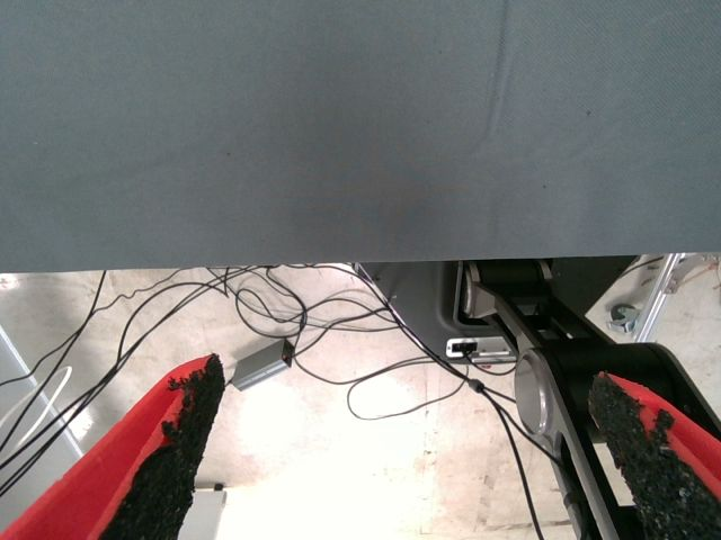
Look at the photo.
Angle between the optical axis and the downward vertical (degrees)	33
